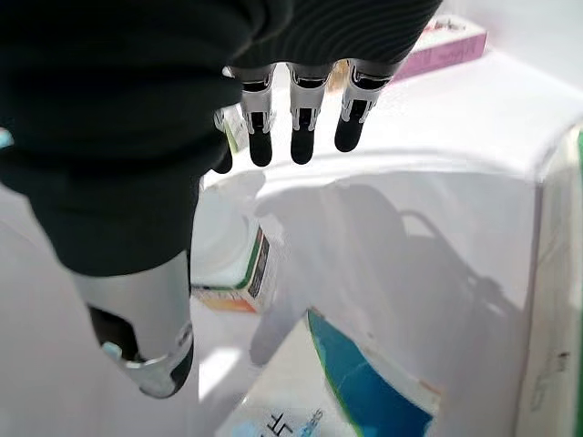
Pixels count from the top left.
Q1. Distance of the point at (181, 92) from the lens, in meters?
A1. 0.047m

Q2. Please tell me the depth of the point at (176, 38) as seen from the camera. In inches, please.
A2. 1.7in

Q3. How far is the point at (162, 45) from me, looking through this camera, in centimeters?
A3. 4.3cm

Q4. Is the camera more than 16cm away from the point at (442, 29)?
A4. Yep

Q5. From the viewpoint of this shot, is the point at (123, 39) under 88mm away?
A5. Yep

